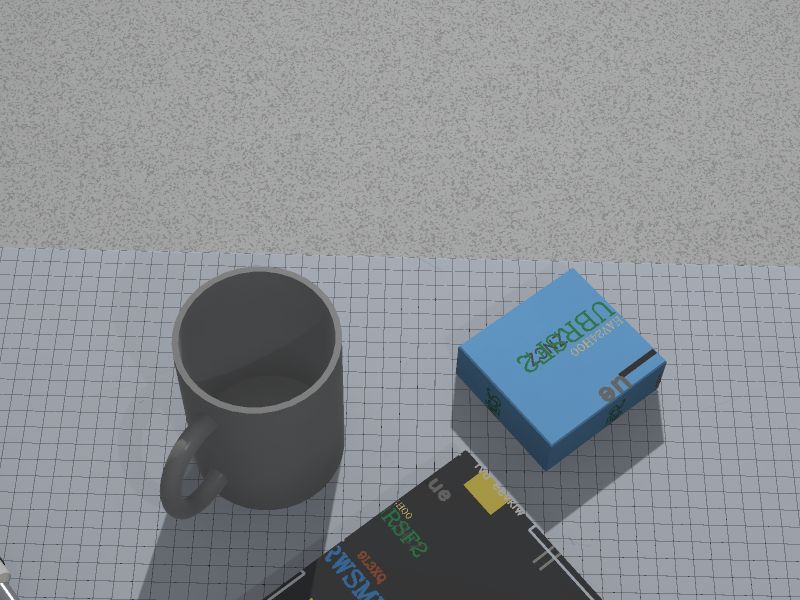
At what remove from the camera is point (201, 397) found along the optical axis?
700 millimetres

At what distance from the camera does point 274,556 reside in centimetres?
77.4

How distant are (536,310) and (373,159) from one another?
1.175 m

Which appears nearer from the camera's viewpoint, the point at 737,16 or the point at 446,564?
the point at 446,564

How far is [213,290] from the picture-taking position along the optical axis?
735 millimetres

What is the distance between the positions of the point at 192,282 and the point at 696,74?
1328 millimetres

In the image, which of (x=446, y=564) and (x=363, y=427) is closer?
(x=446, y=564)

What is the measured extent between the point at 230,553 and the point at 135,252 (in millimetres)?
186

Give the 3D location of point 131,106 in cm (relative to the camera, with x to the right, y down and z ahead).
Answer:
(-34.2, -24.7, 200.8)

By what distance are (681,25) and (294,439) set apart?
1.495m

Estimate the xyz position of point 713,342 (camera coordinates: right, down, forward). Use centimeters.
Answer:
(16.8, 2.3, 84.2)

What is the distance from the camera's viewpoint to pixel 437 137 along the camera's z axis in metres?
1.991

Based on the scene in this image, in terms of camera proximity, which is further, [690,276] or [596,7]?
[596,7]

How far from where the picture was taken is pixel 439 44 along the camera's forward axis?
6.793 feet

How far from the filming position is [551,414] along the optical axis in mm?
784

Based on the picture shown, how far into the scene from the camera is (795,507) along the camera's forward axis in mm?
793

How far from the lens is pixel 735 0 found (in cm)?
212.0
